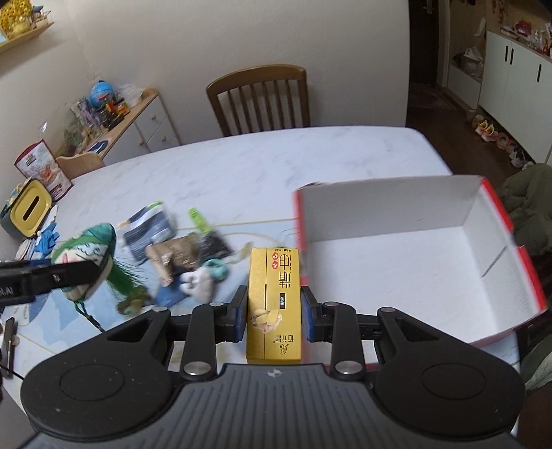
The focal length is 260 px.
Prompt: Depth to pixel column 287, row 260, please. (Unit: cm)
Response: Approximately 14.2 cm

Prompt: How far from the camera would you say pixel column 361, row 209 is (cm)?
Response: Approximately 33.8 cm

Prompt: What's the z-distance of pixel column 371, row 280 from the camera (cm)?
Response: Approximately 33.5 cm

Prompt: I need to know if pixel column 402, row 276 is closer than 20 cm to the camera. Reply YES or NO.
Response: NO

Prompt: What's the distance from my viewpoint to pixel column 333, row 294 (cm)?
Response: Approximately 33.4 cm

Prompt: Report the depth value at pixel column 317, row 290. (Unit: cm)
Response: Approximately 34.3 cm

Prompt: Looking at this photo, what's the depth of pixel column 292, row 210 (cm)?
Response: Approximately 44.5 cm

